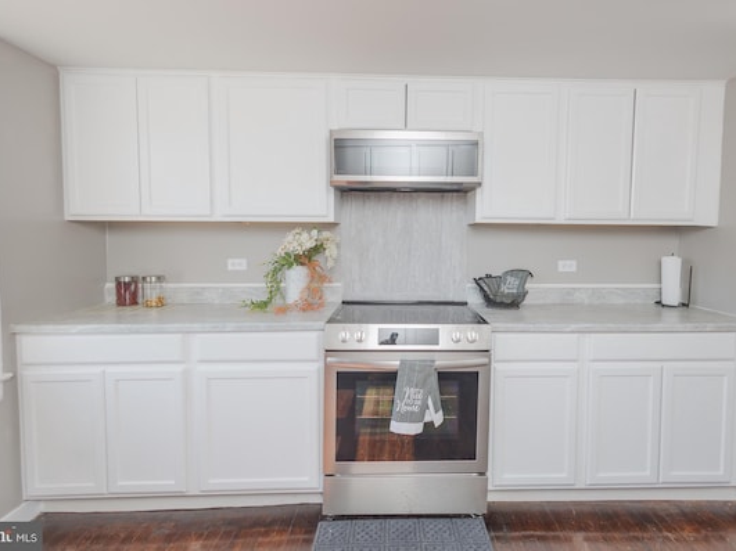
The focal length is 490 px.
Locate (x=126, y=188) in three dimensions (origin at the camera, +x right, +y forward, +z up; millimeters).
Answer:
(-1290, 2714, 465)

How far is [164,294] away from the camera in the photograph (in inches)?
120

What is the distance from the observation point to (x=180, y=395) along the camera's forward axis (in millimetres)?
2409

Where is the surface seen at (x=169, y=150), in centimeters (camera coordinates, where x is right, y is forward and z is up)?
(-106, 270, 67)

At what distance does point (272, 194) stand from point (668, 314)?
7.50ft

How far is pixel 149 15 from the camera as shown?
2012mm

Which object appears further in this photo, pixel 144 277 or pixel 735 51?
pixel 144 277

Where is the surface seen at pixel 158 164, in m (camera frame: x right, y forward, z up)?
(-1.12, 2.71, 0.60)

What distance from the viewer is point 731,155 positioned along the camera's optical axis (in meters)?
2.55

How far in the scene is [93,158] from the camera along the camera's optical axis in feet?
8.85

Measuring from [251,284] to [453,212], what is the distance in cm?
132

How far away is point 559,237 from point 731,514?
67.1 inches

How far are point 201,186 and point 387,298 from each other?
1239 millimetres

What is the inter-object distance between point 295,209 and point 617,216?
1798mm

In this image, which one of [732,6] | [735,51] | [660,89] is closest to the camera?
[732,6]

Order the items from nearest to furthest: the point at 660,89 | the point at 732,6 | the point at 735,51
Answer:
the point at 732,6 → the point at 735,51 → the point at 660,89

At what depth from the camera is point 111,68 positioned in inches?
105

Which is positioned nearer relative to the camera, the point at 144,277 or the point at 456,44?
the point at 456,44

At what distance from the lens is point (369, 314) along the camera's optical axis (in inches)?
102

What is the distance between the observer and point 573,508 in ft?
8.01

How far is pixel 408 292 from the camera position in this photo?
3.03m

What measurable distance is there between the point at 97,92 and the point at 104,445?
71.1 inches

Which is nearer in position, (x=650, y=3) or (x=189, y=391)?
(x=650, y=3)
